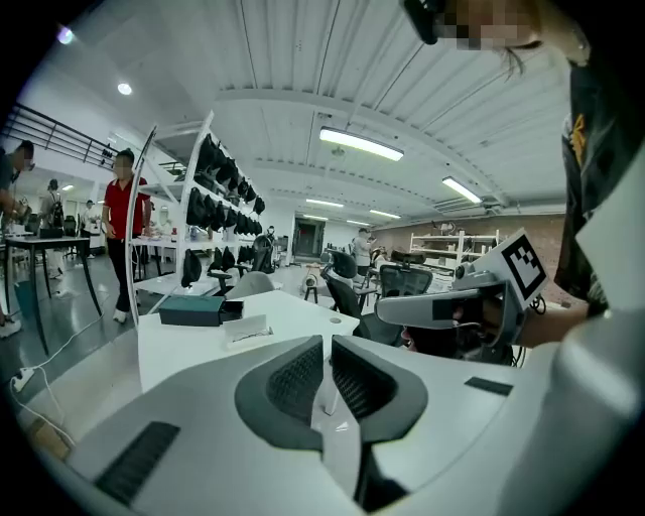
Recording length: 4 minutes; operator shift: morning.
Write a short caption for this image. Fisheye view of a busy indoor workspace
What's the camera's distance to the point at (248, 330) in meters? 0.50 m
Find the depth of the surface at (410, 277). Answer in meters. 1.36 m
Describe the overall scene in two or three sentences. A wide, fisheye view shows a bright indoor workspace with a white corrugated ceiling, long lights, desks, office chairs and a rack holding many dark items. Several people are standing around the room, including one in a red shirt on the left. In the foreground are a pale surface with dark gripper-like parts and, on the right, a device bearing a black-and-white square marker.
i need the depth for the surface at (332, 271)
Answer in meters. 1.05 m
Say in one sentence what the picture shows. The picture shows a large room with white tables, office chairs, shelving and several people, seen through a wide-angle camera with gripper parts in the foreground.
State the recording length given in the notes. The recording length is 4 minutes.
